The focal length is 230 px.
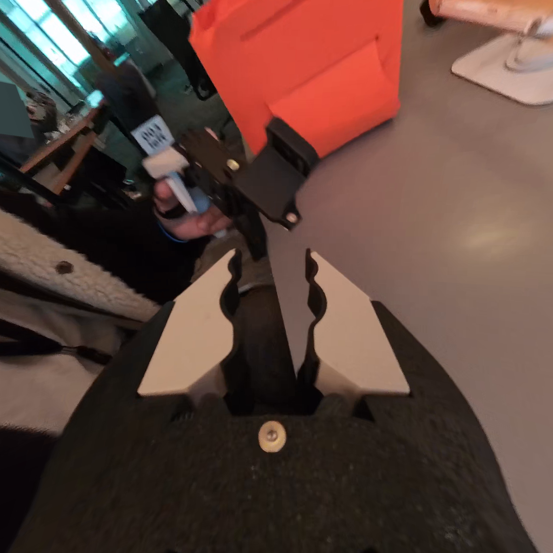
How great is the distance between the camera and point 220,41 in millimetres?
327

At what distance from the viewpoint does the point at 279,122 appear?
18.6 centimetres

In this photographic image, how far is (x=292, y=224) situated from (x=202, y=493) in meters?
0.187

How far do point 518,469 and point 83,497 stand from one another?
0.305 metres

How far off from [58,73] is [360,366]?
23.796ft

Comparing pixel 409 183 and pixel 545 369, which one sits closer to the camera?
pixel 545 369

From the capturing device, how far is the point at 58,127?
1.813 meters

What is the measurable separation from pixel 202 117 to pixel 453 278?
12.429 feet

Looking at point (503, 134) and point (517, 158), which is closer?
point (517, 158)

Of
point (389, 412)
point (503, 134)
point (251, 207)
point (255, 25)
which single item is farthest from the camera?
point (503, 134)

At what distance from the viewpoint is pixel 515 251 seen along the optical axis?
0.270 meters

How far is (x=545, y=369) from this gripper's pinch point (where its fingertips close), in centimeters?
27.6

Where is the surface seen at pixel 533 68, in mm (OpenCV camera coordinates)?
(421, -340, 380)

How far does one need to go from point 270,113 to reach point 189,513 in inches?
19.35

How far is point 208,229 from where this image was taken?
0.295 metres

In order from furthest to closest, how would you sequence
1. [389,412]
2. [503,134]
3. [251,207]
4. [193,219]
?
[503,134] > [193,219] > [251,207] > [389,412]

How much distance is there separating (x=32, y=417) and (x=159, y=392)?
0.290 metres

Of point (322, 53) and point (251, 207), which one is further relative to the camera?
point (322, 53)

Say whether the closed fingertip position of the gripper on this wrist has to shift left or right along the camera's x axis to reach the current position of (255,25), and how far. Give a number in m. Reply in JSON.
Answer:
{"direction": "left", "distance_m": 0.028}

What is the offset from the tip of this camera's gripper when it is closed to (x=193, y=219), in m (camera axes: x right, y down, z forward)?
(-0.103, -0.056, 0.137)

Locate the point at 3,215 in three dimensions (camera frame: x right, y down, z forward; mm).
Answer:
(-273, -61, 231)

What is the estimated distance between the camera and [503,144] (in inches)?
13.51

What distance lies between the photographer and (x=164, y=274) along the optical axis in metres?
0.386

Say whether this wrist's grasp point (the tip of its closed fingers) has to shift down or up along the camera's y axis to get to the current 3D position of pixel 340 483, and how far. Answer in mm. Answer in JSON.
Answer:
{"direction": "down", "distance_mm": 54}

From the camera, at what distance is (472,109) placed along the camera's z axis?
0.398 metres

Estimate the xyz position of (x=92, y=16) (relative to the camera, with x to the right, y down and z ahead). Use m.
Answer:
(-3.552, -5.027, 4.482)

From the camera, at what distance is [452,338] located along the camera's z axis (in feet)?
0.838
